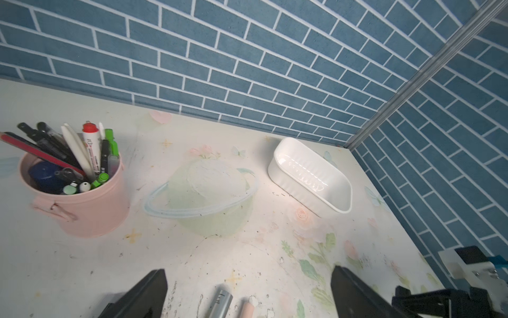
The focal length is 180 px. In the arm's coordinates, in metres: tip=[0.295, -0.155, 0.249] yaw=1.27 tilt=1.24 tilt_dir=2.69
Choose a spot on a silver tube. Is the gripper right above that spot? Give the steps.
Silver tube: pixel (221, 302)
Where the gripper would land: (180, 316)
Error right in the image ≈ 0.056 m
Error up in the image ≈ 0.017 m
Image right, in the arm's axes = (cos(yaw), sin(yaw)) = (cos(1.27), sin(1.27)) = (0.296, 0.955)
Image up, in the arm's axes = (-sin(yaw), cos(yaw)) = (-0.955, 0.296)
Move = error right × image right + error up × image up = 0.056 × (0.296, 0.955) + 0.017 × (-0.955, 0.296) = (0.000, 0.059) m
New position = tip + move = (0.295, -0.155) + (0.000, 0.059) = (0.295, -0.096) m
Distance to move = √(0.000² + 0.059²) = 0.059 m
Lined up (within 0.02 m)? 0.059 ≥ 0.02, so no
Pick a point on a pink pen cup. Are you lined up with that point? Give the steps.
Pink pen cup: pixel (80, 203)
Where the gripper would land: (180, 316)
Error right in the image ≈ -0.152 m
Error up in the image ≈ 0.089 m
Image right, in the arm's axes = (cos(yaw), sin(yaw)) = (cos(1.27), sin(1.27)) = (0.296, 0.955)
Image up, in the arm's axes = (-sin(yaw), cos(yaw)) = (-0.955, 0.296)
Move = error right × image right + error up × image up = -0.152 × (0.296, 0.955) + 0.089 × (-0.955, 0.296) = (-0.130, -0.119) m
New position = tip + move = (0.295, -0.155) + (-0.130, -0.119) = (0.165, -0.274) m
Distance to move = √((-0.130)² + (-0.119)²) = 0.176 m
Lined up (within 0.02 m)? 0.176 ≥ 0.02, so no
